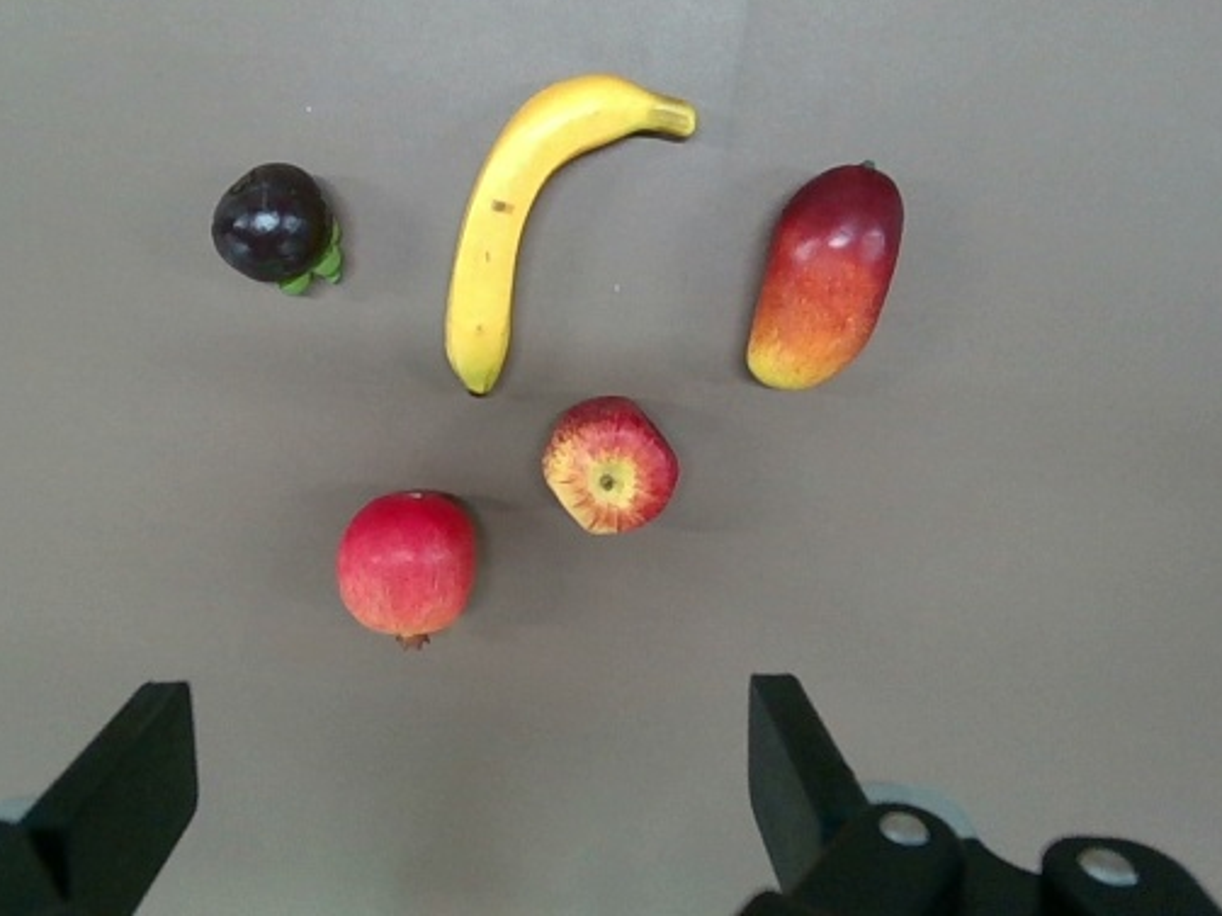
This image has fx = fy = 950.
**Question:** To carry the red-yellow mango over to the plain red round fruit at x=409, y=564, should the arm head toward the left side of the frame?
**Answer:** yes

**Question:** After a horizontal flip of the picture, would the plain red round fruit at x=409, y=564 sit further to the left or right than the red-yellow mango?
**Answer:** right

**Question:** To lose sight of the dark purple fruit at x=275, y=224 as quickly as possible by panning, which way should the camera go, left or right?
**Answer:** right

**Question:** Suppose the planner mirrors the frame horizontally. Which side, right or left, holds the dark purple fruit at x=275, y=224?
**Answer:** right

